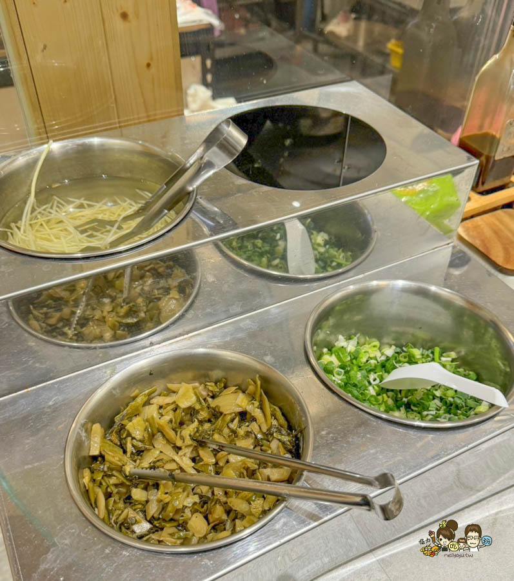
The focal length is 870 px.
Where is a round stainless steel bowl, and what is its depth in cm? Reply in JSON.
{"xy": [178, 372], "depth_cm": 79.0}
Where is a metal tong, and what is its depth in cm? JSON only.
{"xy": [289, 488], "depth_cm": 64.8}
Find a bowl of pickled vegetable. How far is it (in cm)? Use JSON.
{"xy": [171, 444], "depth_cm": 73.4}
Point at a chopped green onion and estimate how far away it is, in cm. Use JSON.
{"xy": [376, 366], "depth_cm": 83.4}
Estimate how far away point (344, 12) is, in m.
1.012
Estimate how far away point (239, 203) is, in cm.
79.2
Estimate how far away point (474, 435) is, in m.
0.737
